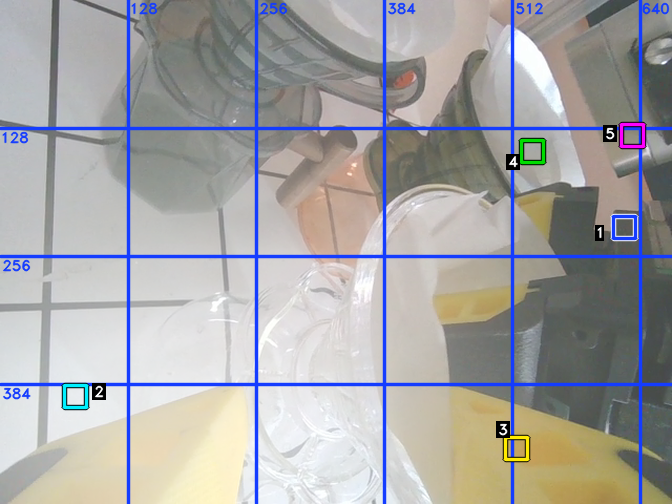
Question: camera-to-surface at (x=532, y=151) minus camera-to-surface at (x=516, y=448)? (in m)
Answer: Looks like 0.185 m.

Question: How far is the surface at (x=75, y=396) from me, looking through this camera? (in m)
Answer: That's 0.208 m.

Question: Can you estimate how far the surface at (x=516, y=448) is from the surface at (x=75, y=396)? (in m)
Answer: I'd say 0.216 m.

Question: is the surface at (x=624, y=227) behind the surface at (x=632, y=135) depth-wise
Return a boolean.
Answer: true

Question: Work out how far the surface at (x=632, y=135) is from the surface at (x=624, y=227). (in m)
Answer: That's roughly 0.035 m.

